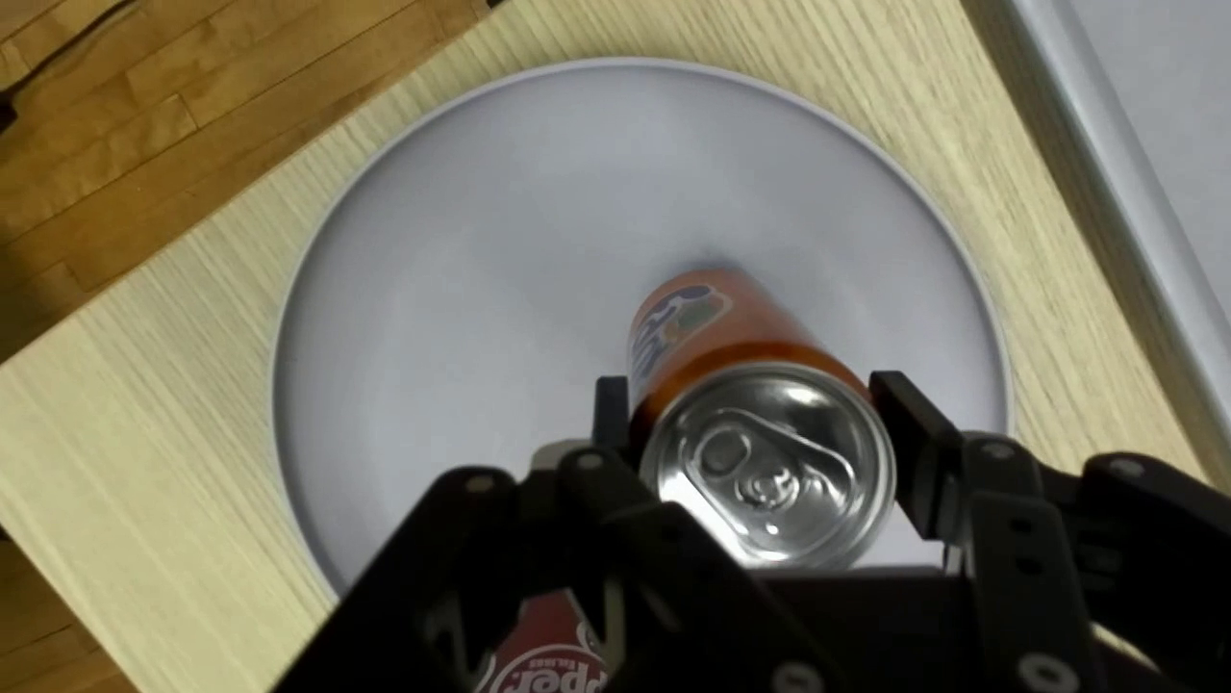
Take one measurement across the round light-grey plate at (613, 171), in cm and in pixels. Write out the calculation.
True size ≈ 24.3 cm
Edge pixels: (274, 369), (936, 210)
Apparent size = √((936 − 274)² + (369 − 210)²) = 681 px
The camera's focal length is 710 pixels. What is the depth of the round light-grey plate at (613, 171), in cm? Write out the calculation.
Distance = focal length × true size ÷ apparent size = 710 × 24.3 ÷ 681 = 25.3 cm
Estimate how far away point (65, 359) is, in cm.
28.6
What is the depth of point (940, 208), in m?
0.23
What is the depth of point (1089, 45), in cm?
22.0
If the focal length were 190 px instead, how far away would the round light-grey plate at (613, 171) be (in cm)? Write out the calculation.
Distance = focal length × true size ÷ apparent size = 190 × 24.3 ÷ 681 = 6.8 cm
